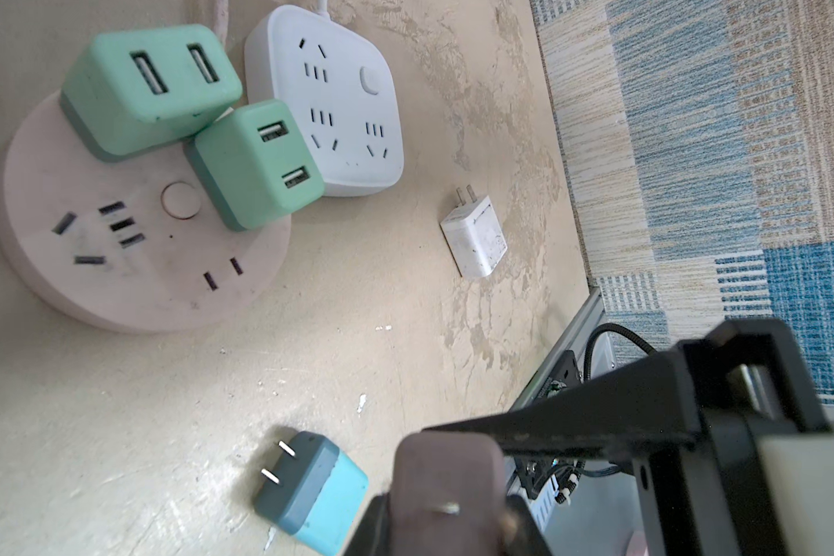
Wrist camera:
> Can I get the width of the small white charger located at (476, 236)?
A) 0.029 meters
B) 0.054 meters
B
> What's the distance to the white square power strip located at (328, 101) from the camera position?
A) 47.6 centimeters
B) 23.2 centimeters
B
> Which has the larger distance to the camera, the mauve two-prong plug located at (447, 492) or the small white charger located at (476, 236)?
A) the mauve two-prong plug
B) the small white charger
B
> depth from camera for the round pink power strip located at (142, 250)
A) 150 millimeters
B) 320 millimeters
A
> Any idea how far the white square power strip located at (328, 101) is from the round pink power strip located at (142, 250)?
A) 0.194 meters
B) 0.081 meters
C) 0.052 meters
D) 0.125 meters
D
